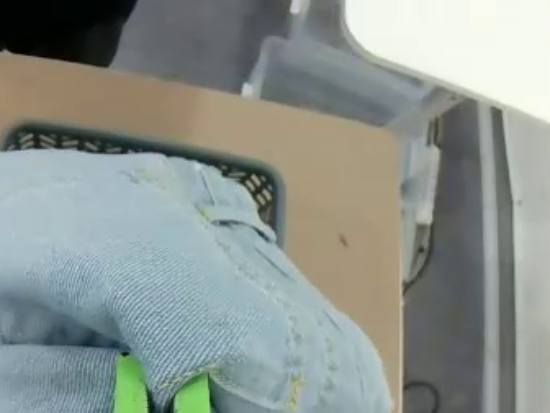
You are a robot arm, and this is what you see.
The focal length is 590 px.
1. Compute the depth of the point at (539, 225) in camera coordinates.
Approx. 173 cm.
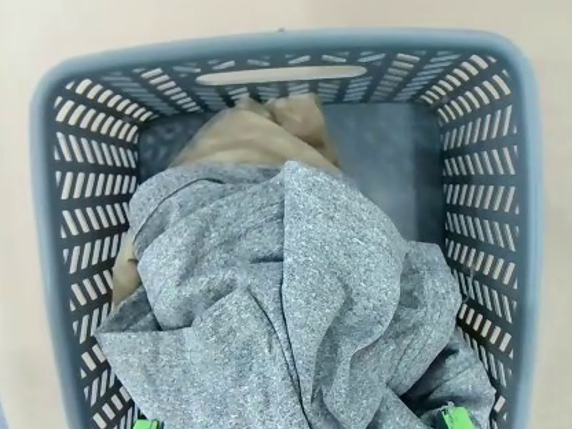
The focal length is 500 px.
2. Compute the depth of the point at (348, 169) in camera coordinates.
Approx. 32 cm.
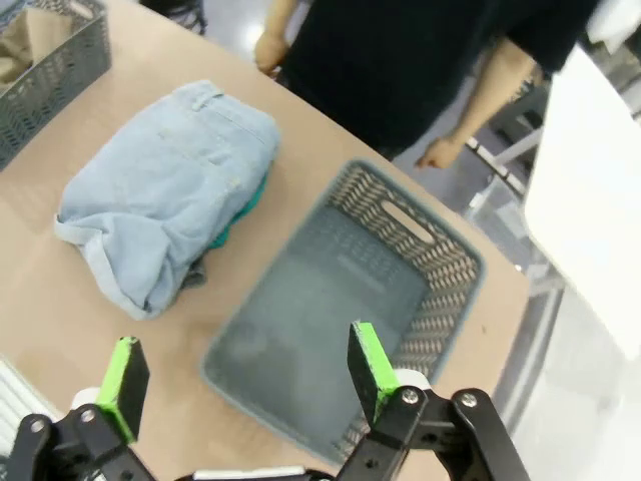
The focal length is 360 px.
3. Compute the depth of the point at (610, 183) in camera coordinates.
Approx. 83 cm.
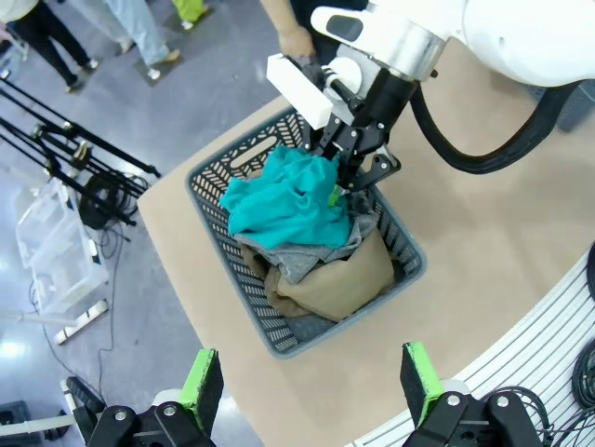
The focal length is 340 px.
4. Compute the depth of the point at (64, 400) in camera coordinates.
Approx. 149 cm.
